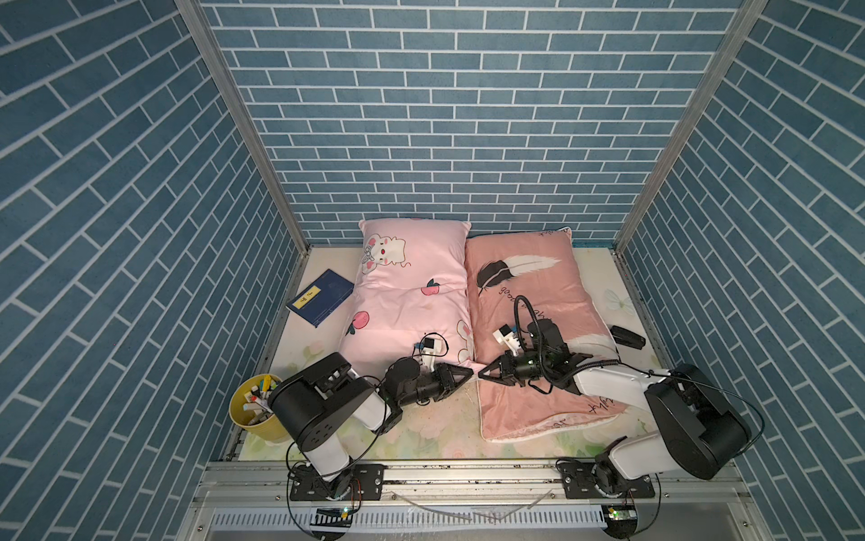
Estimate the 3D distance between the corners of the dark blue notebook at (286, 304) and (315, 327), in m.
0.134
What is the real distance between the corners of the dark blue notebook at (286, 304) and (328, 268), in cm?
17.5
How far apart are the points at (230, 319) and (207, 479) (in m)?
0.367
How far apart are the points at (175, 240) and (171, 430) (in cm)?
38.5
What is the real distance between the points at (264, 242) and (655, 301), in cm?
125.2
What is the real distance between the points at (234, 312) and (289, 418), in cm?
54.1
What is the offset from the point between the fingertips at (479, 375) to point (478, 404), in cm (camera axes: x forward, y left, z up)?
3.1, -0.2, -8.5
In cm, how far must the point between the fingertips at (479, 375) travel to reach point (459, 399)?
10.5
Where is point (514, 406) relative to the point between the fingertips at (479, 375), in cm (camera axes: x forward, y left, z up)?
1.7, -9.1, -8.6
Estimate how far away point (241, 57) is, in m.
0.793
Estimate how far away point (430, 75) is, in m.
0.823
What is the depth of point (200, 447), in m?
0.753
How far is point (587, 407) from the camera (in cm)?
85.6
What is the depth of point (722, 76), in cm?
80.6
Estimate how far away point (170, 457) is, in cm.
67.0
